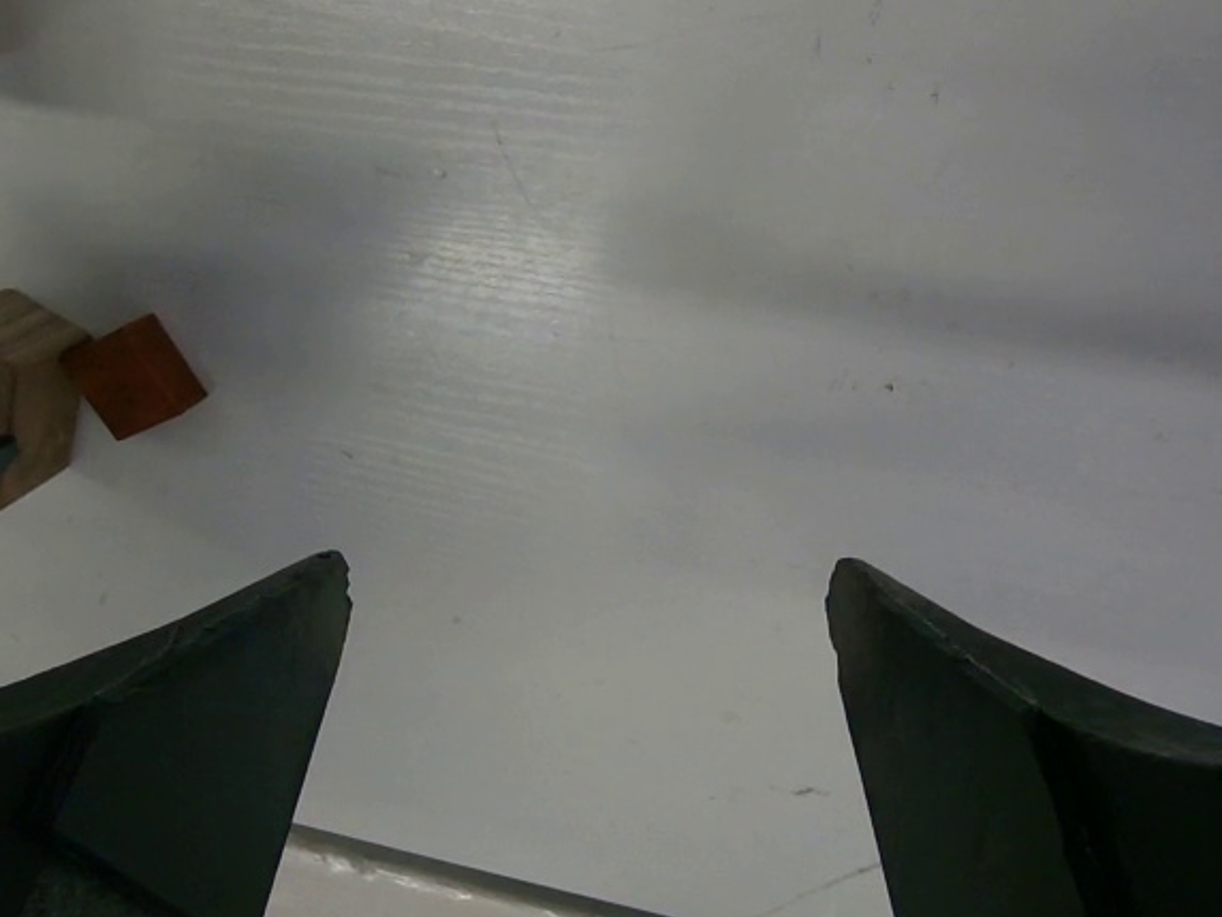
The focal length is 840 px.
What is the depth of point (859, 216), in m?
0.202
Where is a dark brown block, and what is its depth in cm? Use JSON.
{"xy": [131, 372], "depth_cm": 25.0}
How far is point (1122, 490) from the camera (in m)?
0.221
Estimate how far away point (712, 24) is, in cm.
18.8
